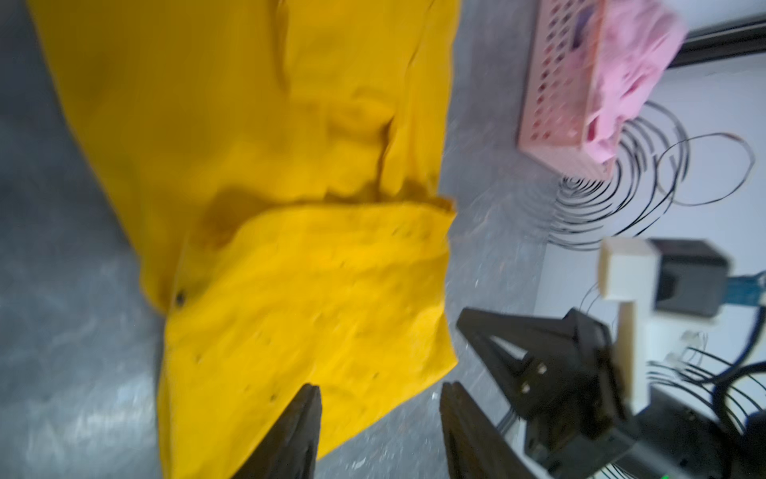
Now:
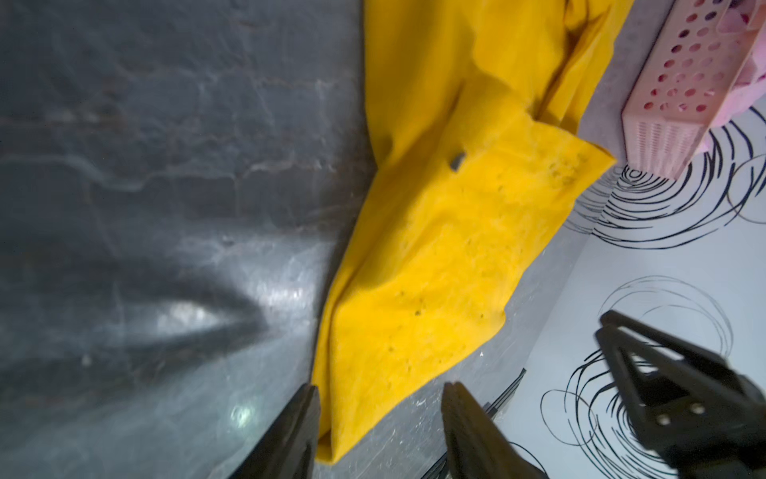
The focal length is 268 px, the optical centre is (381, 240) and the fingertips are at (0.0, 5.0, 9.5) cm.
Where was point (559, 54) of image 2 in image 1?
[376, 147]
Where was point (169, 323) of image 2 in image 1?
out of view
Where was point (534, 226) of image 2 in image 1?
[412, 277]
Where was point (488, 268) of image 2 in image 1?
[363, 329]
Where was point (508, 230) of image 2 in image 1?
[373, 291]
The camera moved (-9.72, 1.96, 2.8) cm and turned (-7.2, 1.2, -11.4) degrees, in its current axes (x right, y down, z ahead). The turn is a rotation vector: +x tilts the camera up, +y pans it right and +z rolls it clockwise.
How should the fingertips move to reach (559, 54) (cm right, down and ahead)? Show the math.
In image 1: (376, 147)
Lens distortion: small
With the camera's turn undone = (376, 147) rotated by (7.2, -1.2, 11.4) degrees = (393, 108)
Parallax in x = 393 − 559 = -166 px
Pixels from centre = 393 − 381 = 12 px
Depth = (focal length × move right − pixels from centre × move ahead) / parallax = (268 × (-9.72) − 12 × 2.8) / (-166) = (-2604.96 − 33.6) / (-166) = -2638.56 / (-166) = 15.9 cm
Right of the camera ≈ 10.6 cm
Down from the camera ≈ -10.4 cm
Offset = (right, down, depth) − fingertips = (10.6, -10.4, 15.9) − (0.0, 5.0, 9.5) = (10.6, -15.4, 6.4) cm
Would the fingertips close on that exact spot? no
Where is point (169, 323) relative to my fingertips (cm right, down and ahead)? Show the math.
In image 1: out of view, so can't triangulate
Estimated depth ≈ 7.9 cm
Right of the camera = (x − centre x) × depth / focal length = (169 − 381) × 7.9 / 268 = -6.2 cm
Down from the camera = (y − centre y) × depth / focal length = (323 − 240) × 7.9 / 268 = 2.4 cm
Offset = (right, down, depth) − fingertips = (-6.2, 2.4, 7.9) − (0.0, 5.0, 9.5) = (-6.2, -2.6, -1.6) cm
Would the fingertips close on that exact spot? no
